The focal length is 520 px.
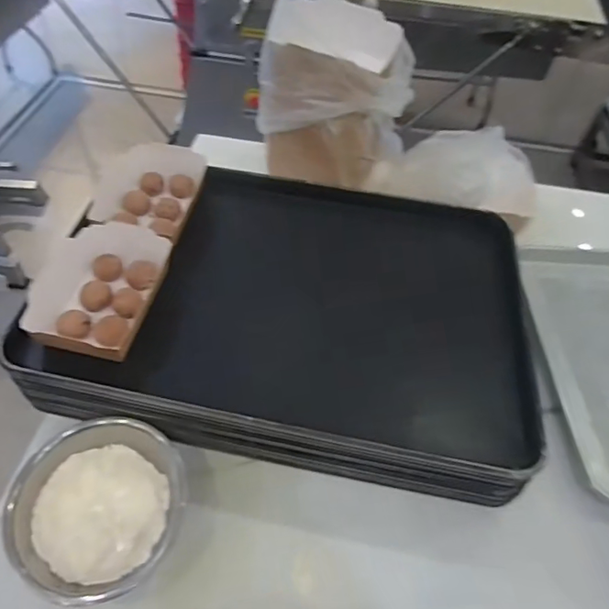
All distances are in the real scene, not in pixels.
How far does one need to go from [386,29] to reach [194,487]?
677 millimetres

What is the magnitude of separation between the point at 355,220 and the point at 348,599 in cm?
41.7

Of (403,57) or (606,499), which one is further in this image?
(403,57)

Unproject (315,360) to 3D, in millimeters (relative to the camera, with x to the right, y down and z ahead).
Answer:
(10, 64, 608)

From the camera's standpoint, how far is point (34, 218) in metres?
2.005

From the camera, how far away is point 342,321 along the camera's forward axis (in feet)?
1.982

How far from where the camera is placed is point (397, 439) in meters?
0.580

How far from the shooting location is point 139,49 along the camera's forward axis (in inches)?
84.00

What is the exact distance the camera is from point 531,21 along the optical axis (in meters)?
1.564

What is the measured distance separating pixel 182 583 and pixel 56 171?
1.940 m

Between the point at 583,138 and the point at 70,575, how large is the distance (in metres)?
2.650

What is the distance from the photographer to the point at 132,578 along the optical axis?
21.35 inches

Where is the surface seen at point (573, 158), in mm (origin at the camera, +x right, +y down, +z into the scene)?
(1251, -692, 2501)

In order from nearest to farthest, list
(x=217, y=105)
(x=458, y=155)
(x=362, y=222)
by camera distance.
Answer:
1. (x=362, y=222)
2. (x=458, y=155)
3. (x=217, y=105)

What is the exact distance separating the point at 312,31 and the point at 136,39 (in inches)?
67.44

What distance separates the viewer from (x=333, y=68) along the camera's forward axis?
708 mm

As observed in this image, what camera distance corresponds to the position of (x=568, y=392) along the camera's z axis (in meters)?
0.697

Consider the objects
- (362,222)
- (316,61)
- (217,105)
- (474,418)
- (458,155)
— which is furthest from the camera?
(217,105)

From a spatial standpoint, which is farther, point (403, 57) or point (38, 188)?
point (38, 188)

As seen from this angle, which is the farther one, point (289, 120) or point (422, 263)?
point (289, 120)

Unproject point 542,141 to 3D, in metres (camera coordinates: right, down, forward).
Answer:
(1.138, -0.792, 2.560)

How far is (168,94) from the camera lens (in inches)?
74.83

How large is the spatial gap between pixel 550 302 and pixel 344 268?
356 mm
